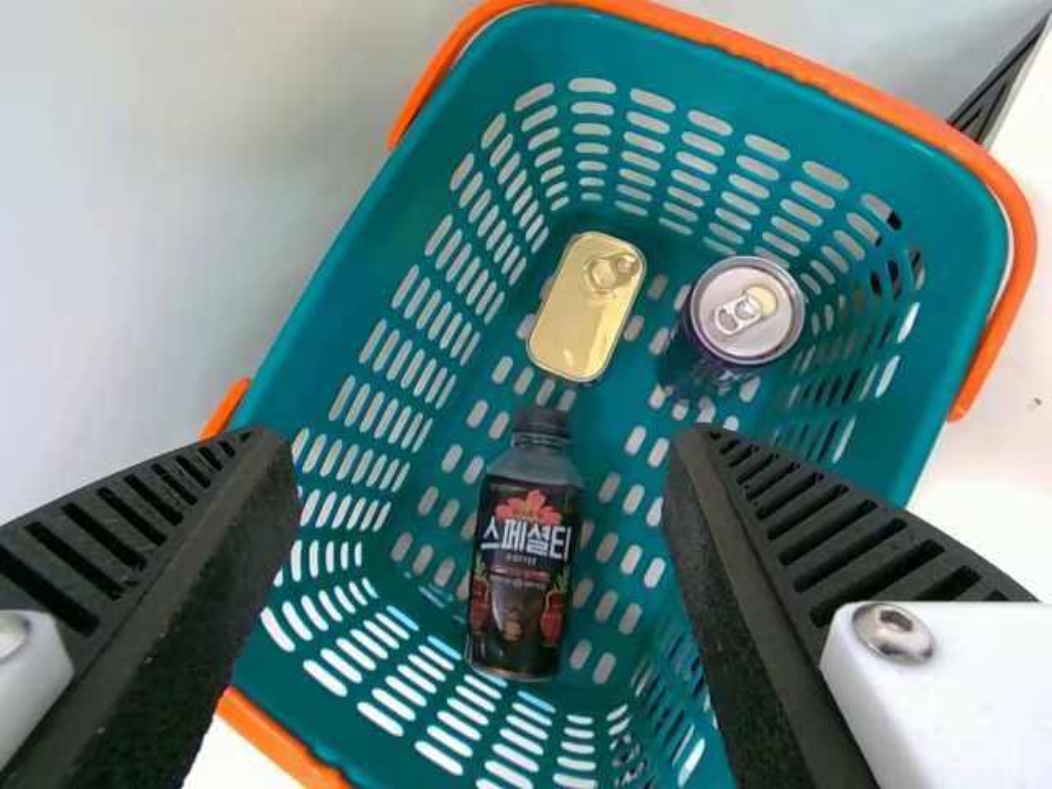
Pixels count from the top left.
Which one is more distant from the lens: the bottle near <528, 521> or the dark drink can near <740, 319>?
The bottle.

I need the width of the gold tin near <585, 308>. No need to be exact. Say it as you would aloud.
Fifty-three millimetres.

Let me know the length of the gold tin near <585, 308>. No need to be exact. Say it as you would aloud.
One hundred one millimetres.

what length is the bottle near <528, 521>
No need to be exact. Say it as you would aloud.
One hundred sixty-one millimetres.

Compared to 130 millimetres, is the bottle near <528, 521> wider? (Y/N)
N.

